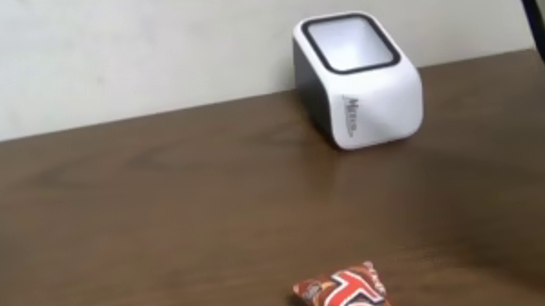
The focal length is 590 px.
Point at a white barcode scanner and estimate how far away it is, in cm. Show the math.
Pixel: (357, 78)
Edges: (299, 90), (414, 67)
Apparent span = √((414 - 299)² + (90 - 67)²) = 117 px
Actual span ≈ 10.7 cm
Depth = focal length × actual span / apparent span = 590 × 10.7 / 117 = 54.0 cm
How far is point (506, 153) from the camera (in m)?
0.500
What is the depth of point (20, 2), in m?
0.527
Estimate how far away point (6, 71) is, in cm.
55.0
